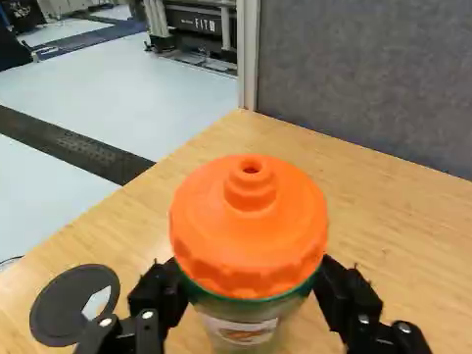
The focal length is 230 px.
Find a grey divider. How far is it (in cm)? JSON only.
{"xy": [426, 65], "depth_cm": 37.1}
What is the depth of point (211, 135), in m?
0.498
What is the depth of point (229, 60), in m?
2.644
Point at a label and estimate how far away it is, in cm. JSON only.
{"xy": [237, 332], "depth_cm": 13.9}
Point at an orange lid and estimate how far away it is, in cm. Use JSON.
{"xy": [217, 238], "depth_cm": 11.0}
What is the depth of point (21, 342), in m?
0.233
